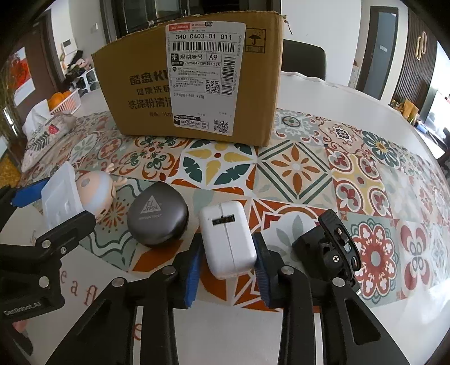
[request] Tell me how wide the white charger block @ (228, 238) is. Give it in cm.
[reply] 2.9 cm.
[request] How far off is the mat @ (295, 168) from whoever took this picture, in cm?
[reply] 18.2 cm.
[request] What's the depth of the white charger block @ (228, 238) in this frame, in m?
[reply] 0.098 m.
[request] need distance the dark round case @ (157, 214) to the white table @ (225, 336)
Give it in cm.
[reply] 10.7 cm.
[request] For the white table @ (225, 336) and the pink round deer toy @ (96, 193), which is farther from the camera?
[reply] The pink round deer toy.
